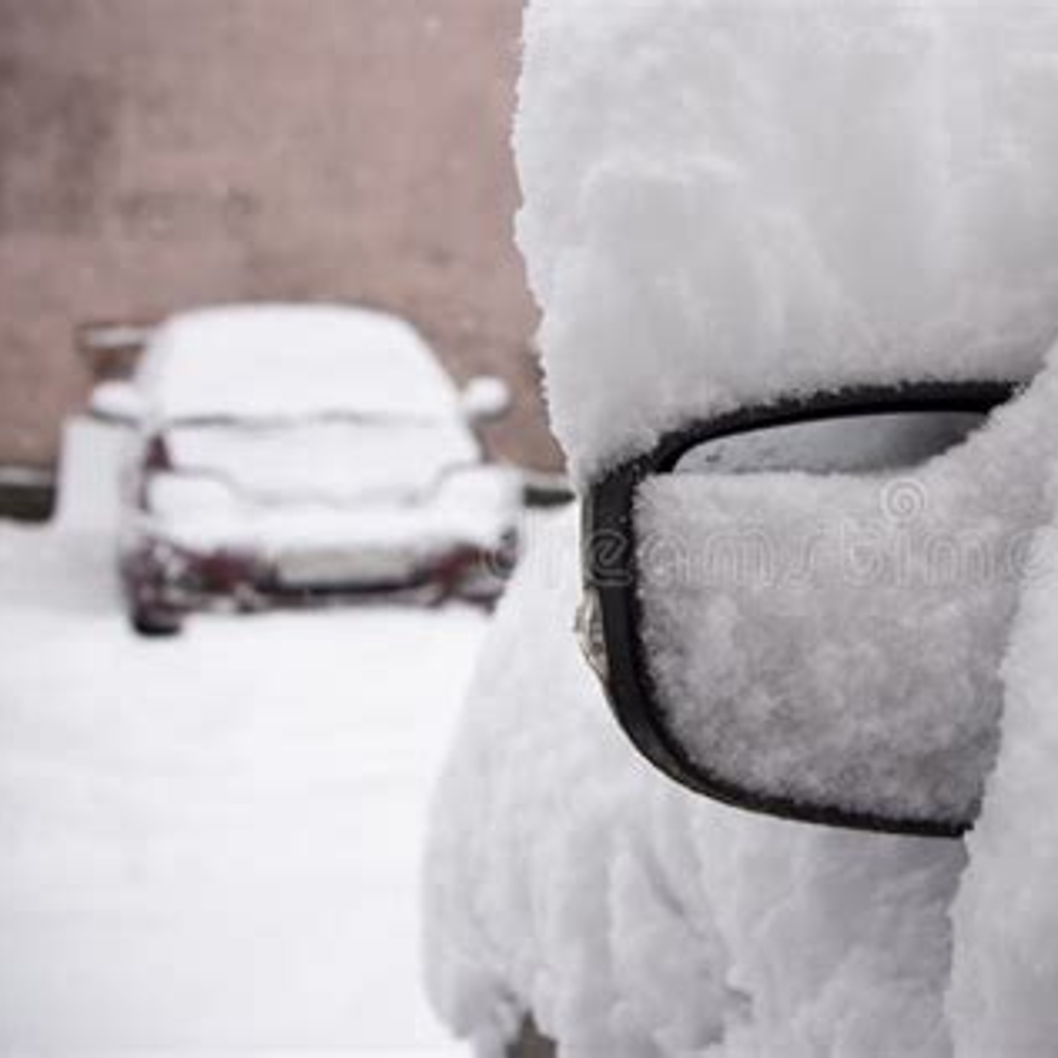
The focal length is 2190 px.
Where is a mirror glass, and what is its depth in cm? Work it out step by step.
Location: (835, 611)
Opposite edges: (808, 423), (868, 811)
Apparent size = √((868 - 808)² + (811 - 423)²) = 393 px
Real size ≈ 14.7 cm
Depth = focal length × real size / apparent size = 2190 × 14.7 / 393 = 81.9 cm
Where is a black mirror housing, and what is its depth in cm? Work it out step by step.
Location: (627, 594)
Opposite edges: (667, 775), (788, 400)
Apparent size = √((788 - 667)² + (775 - 400)²) = 394 px
Real size ≈ 14.8 cm
Depth = focal length × real size / apparent size = 2190 × 14.8 / 394 = 82.3 cm
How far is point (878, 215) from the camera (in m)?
0.81
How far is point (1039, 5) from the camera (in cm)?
81.5
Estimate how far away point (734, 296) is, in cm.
80.6
